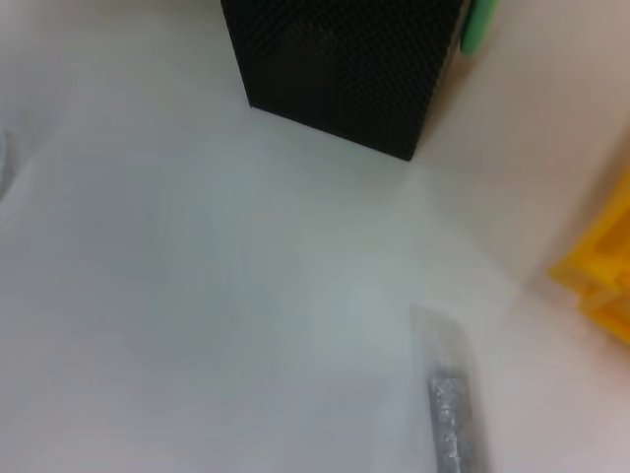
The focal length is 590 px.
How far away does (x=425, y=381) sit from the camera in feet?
0.705

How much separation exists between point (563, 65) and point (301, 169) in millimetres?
116

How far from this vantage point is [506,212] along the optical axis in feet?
0.758

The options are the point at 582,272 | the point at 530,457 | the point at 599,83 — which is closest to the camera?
the point at 582,272

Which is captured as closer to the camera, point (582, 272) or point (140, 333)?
point (582, 272)

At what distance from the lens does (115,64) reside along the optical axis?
0.829ft

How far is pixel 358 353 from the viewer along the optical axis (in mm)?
218

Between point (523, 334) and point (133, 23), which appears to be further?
point (133, 23)

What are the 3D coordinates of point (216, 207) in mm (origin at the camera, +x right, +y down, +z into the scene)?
(-42, -12, 234)

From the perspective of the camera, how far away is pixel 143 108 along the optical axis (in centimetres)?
24.7

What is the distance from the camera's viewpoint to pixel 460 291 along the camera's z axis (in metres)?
0.223

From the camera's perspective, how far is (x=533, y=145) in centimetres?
23.8

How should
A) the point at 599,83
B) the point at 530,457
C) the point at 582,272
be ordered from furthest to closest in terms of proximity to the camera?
the point at 599,83
the point at 530,457
the point at 582,272

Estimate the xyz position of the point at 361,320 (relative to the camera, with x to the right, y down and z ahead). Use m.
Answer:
(0.015, 0.031, 0.221)

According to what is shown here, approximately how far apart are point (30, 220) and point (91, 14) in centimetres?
9.4

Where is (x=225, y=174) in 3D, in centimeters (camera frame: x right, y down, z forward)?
(-3.8, -2.5, 23.8)

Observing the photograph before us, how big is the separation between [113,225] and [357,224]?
0.095 metres

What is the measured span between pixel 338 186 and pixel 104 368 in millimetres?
110

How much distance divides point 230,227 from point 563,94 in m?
0.144

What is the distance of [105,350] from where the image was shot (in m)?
0.220

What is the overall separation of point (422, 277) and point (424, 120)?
59 mm

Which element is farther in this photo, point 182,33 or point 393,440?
point 182,33

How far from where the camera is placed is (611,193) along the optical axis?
0.760 ft
